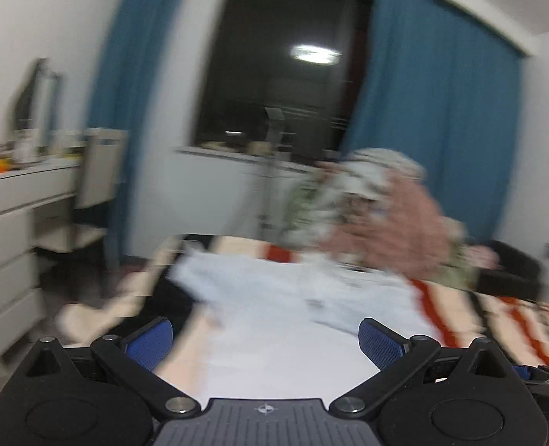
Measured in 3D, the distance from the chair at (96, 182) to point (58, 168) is 0.20 m.
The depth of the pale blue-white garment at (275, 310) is 0.49 m.
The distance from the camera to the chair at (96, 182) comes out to 1.10 m.
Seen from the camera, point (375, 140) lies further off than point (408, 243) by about 0.47 m.
